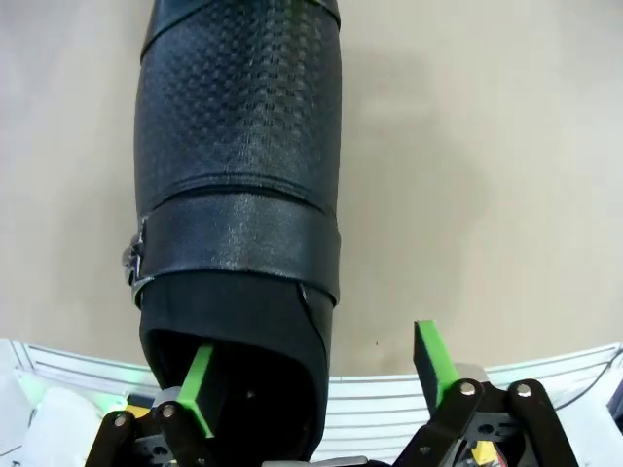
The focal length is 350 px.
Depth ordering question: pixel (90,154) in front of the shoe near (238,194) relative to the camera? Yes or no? no
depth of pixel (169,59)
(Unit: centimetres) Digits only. 11.5
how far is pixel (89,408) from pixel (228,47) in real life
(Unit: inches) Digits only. 20.7
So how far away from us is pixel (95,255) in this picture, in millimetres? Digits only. 187
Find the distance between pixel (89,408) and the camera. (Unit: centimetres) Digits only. 40.0
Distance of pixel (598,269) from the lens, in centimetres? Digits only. 20.2
